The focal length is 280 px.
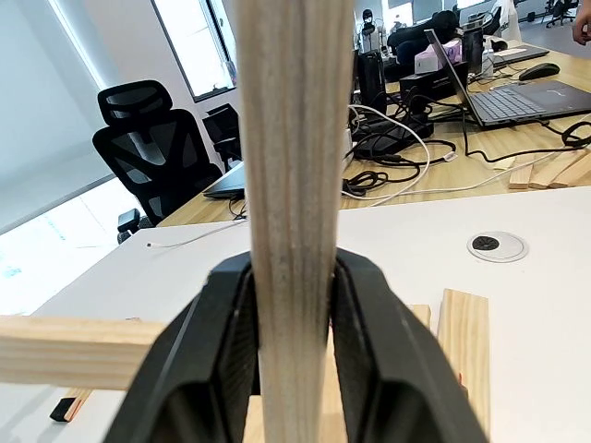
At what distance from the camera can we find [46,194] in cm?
135.2

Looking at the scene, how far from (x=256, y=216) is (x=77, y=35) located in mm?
1856

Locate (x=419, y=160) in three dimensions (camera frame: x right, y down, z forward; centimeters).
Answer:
(27.0, -16.9, 60.8)

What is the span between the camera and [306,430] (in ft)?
0.347

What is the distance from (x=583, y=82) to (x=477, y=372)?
0.984 metres

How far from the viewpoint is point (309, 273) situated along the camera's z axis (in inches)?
3.05

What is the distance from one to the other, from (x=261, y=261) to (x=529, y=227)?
0.388 m

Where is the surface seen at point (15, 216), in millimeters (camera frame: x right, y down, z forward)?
(-1246, -97, 1238)

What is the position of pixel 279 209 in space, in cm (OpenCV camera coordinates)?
(-0.4, -0.7, 7.1)

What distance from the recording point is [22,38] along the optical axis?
1263mm

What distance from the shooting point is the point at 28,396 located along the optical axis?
33.6 centimetres

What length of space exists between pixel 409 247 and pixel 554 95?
68.7 centimetres

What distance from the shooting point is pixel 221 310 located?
0.216ft

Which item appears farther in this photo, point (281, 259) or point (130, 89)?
point (130, 89)

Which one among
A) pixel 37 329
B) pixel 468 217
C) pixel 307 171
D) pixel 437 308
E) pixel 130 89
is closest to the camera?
pixel 307 171

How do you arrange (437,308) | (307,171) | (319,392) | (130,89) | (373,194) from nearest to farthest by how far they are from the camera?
(307,171) → (319,392) → (437,308) → (373,194) → (130,89)

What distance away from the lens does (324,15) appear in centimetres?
5.4

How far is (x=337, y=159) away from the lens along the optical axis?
6.8 centimetres

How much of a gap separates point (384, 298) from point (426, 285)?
0.272 metres

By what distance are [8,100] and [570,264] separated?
1.929 meters

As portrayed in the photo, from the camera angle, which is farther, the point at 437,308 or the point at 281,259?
the point at 437,308

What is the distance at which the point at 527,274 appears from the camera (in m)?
0.282

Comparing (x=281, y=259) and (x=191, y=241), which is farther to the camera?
(x=191, y=241)
